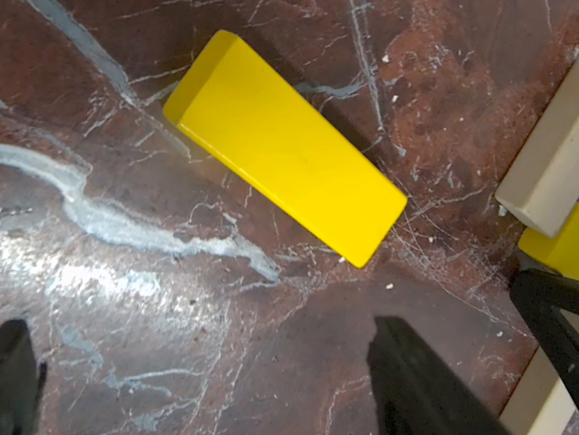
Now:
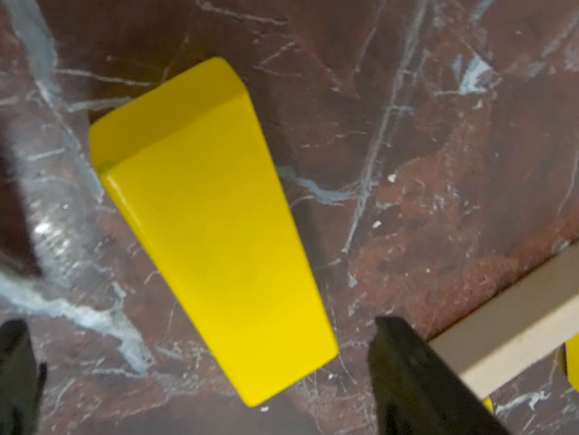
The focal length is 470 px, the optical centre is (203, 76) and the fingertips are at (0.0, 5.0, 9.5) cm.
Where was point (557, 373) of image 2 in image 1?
out of view
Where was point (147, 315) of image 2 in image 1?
[257, 231]
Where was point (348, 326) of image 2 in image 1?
[420, 190]
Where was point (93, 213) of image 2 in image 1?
[189, 167]
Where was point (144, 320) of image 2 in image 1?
[258, 236]
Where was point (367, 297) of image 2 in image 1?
[422, 160]
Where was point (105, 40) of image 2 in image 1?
[148, 52]
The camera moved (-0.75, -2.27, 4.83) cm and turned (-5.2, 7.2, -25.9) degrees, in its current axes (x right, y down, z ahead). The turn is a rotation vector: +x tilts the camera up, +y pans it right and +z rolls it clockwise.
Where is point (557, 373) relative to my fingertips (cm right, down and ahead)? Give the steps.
Match in image 1: out of view, so can't triangulate
Depth ≈ 23.9 cm
Right of the camera ≈ 18.0 cm
Down from the camera ≈ 14.1 cm
From the fingertips = (right, down, depth) − fingertips = (18.0, 14.1, 23.9) − (0.0, 5.0, 9.5) = (18.0, 9.1, 14.4) cm
Between the fingers? no
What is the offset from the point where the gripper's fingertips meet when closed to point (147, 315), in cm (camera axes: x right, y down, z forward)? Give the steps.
Match in image 1: (257, 231)
Lens distortion: small
Corrected for the turn = (257, 231) rotated by (5.2, -7.2, 25.9) degrees = (137, 181)
Disparity in y = 181 − 315 = -134 px
Pixels from centre = 181 − 76 = 105 px
Depth = (focal length × move down − pixels from centre × move ahead) / disparity = (470 × (-2.27) − 105 × 4.83) / (-134) = (-1066.9 − 507.15) / (-134) = -1574.05 / (-134) = 11.7 cm
Right of the camera ≈ -1.4 cm
Down from the camera ≈ 5.6 cm
From the fingertips = (right, down, depth) − fingertips = (-1.4, 5.6, 11.7) − (0.0, 5.0, 9.5) = (-1.4, 0.6, 2.2) cm
Between the fingers? no
